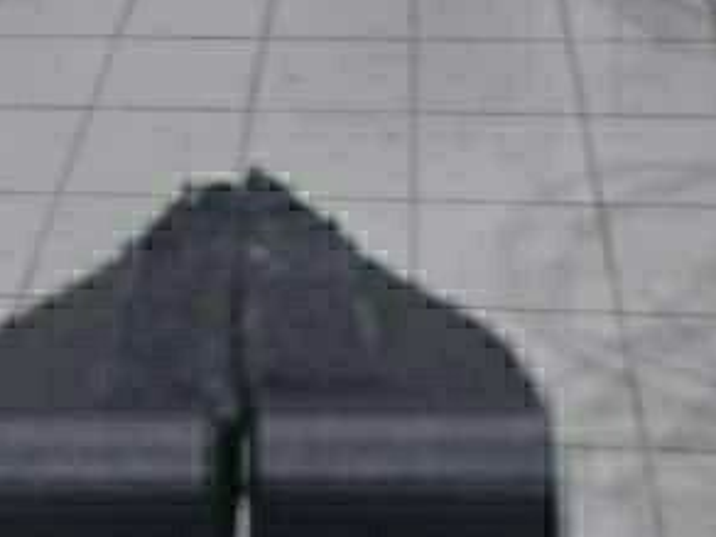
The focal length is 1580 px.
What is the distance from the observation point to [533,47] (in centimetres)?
276.8

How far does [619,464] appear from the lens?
188.5 centimetres

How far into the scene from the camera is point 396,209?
2.346 meters

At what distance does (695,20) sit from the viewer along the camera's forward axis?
2.836 meters

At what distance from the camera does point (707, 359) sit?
6.695 ft

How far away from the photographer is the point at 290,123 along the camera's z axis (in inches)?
100.95

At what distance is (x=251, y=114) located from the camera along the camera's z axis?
259.3cm

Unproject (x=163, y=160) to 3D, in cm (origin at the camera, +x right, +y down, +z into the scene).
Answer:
(-30.5, -16.9, 247.9)

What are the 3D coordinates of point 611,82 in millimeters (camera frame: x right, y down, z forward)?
(423, -312, 2650)

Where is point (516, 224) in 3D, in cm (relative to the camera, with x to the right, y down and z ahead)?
(22.8, -6.5, 230.5)

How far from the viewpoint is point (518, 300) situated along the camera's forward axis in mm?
2157

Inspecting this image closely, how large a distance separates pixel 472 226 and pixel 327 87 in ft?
1.601

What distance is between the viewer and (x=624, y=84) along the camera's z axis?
265.0cm

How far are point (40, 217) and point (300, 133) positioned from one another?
0.444 m
